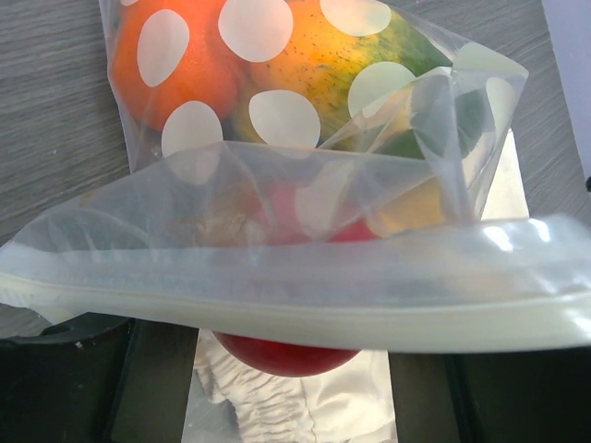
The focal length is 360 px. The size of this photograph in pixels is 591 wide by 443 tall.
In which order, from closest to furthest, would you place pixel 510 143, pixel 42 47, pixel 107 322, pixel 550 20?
pixel 107 322 → pixel 42 47 → pixel 510 143 → pixel 550 20

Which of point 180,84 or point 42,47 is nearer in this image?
point 180,84

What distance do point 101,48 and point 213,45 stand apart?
99 mm

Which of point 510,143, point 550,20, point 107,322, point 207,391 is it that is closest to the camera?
point 107,322

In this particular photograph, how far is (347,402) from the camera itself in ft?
0.757

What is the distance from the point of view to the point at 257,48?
0.143 metres

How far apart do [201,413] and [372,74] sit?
0.213 metres

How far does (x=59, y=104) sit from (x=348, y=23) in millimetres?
153

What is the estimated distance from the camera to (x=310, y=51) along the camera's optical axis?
5.67 inches

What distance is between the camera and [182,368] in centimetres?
11.2

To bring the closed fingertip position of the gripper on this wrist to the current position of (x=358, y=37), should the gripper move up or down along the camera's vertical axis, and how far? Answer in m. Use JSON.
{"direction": "up", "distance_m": 0.093}

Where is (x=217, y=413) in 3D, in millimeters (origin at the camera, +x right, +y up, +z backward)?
(-50, -121, -227)

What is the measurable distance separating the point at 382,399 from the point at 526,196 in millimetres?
313

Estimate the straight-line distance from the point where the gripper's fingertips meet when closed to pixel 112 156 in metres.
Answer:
0.125

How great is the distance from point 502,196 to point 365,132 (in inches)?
10.18

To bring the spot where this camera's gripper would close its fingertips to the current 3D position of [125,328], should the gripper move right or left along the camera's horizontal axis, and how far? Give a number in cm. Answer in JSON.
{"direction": "left", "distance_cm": 3.4}

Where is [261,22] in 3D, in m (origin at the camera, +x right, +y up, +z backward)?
(-0.013, 0.080, -0.143)

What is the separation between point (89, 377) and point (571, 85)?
0.623m

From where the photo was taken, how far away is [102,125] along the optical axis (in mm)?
198

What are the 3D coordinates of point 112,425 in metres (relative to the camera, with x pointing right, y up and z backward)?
(-0.038, -0.042, -0.074)

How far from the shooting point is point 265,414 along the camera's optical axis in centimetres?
21.7

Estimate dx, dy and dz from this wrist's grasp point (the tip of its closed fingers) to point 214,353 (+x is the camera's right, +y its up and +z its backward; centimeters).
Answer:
(-4.1, -5.2, -4.3)

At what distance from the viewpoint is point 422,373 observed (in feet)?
0.296

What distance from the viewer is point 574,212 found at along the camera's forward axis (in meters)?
0.487

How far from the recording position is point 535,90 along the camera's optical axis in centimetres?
44.1

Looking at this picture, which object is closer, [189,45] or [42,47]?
[189,45]

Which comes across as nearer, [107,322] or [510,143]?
[107,322]
